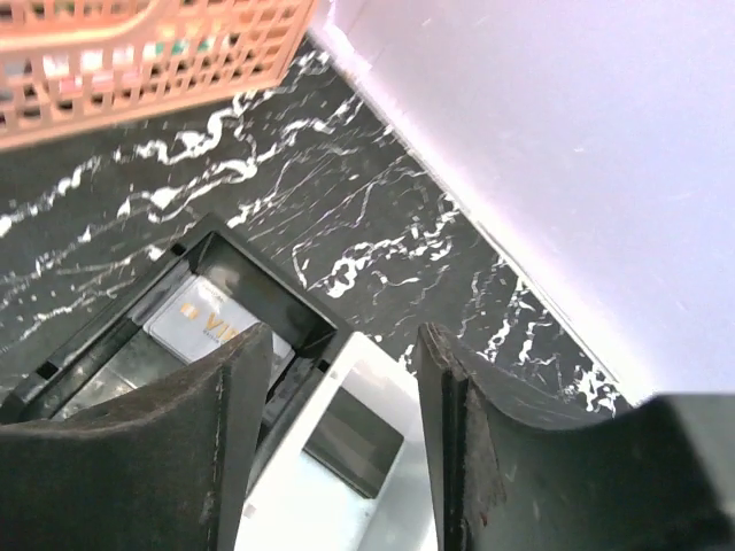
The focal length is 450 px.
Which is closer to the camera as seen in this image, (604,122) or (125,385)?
(125,385)

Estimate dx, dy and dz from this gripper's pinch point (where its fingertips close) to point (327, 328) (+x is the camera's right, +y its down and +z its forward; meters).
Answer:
(-0.019, 0.016, 0.153)

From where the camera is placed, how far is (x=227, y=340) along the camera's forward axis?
13.4cm

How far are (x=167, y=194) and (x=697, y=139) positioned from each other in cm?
42.3

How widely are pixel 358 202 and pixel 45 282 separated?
0.863 ft

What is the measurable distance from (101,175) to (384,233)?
243 mm

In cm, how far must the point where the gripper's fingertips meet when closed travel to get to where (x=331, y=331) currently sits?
15.4

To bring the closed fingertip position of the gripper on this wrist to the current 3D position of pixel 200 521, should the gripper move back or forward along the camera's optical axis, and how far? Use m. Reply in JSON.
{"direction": "back", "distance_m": 0.040}

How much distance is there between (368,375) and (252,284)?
0.10m

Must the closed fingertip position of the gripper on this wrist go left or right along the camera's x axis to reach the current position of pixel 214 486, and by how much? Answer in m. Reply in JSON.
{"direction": "left", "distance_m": 0.034}

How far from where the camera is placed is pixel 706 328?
0.45 meters

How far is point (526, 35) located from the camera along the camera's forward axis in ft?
1.26

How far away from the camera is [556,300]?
0.53 m

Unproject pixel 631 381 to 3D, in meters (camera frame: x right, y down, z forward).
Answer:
(0.315, 0.122, 0.537)

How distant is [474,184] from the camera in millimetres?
504

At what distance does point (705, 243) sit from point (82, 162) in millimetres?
521

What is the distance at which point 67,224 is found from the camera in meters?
0.31

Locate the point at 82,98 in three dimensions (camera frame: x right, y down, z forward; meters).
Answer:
(-0.200, -0.127, 0.312)

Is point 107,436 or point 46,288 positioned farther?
point 46,288

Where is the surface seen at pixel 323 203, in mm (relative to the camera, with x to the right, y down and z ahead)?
(-42, -71, 422)

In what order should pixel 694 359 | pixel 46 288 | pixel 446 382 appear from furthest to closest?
pixel 694 359 > pixel 46 288 > pixel 446 382

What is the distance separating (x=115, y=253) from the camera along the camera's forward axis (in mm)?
319

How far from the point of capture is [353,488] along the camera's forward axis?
1.111 feet

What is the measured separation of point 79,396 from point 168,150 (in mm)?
199

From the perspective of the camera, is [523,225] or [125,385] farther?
[523,225]

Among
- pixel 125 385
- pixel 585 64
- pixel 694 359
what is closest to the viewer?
pixel 125 385

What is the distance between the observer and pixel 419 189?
48.9cm
